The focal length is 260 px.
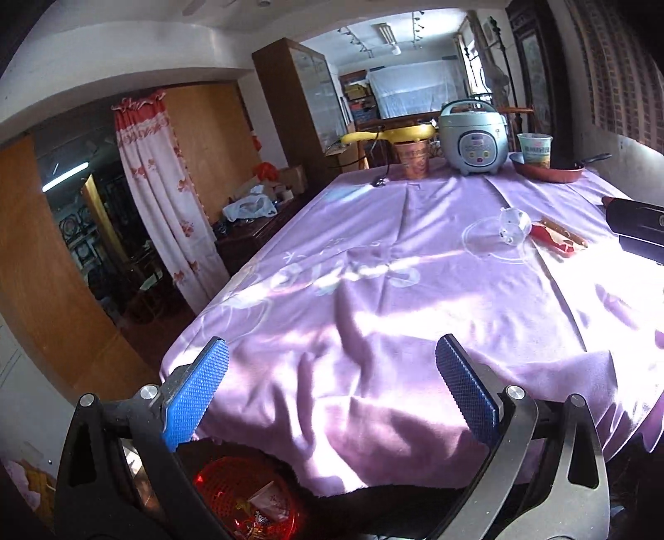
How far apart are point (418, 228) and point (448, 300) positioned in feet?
0.630

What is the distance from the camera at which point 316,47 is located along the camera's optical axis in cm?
271.9

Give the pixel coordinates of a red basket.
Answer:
(248, 502)

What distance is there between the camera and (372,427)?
166 mm

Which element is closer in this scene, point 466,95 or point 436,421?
point 436,421

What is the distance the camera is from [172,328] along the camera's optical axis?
210.2 cm

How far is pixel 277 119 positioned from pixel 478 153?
89.94 inches

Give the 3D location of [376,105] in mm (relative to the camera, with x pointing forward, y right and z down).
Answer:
(4443, 880, -3278)

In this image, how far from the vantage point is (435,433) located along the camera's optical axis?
0.479 ft

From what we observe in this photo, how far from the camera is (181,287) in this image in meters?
1.630

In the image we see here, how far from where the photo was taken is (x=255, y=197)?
192.9cm

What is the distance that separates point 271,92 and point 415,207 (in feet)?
7.857

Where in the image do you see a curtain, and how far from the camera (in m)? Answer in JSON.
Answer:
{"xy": [162, 199], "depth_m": 1.445}

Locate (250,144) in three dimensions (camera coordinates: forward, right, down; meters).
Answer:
(2.368, -0.861, -1.270)

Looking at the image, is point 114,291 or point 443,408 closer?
point 443,408

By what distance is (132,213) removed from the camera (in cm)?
282.7

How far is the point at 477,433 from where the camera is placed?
62mm

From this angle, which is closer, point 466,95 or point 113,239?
point 113,239

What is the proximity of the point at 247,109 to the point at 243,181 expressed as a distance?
844 millimetres
